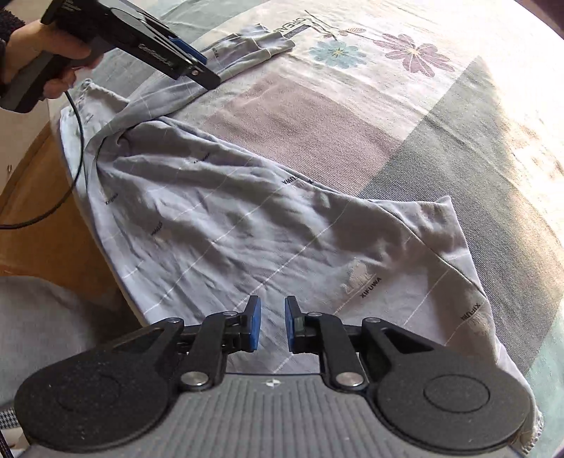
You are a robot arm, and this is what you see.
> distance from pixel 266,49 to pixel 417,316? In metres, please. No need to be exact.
0.33 metres
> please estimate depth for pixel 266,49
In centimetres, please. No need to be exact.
26 centimetres
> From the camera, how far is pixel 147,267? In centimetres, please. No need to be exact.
22 centimetres
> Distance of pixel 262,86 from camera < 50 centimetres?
yep
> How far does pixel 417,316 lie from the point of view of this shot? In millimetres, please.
170 millimetres
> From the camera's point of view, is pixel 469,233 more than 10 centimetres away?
yep
